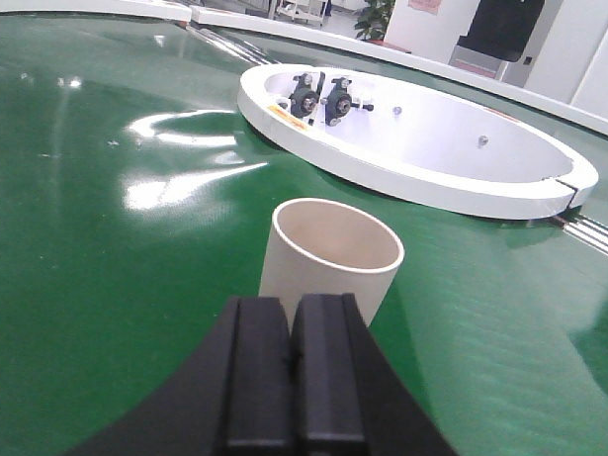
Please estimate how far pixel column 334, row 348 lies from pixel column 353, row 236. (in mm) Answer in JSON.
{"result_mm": 223}
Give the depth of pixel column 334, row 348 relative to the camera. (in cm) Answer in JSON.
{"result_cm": 9.7}
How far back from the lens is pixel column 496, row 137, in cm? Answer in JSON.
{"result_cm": 104.4}
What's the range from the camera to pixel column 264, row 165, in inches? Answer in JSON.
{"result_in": 23.4}
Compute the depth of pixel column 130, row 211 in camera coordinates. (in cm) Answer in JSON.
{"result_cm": 43.1}
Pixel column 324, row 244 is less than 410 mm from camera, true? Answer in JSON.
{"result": true}
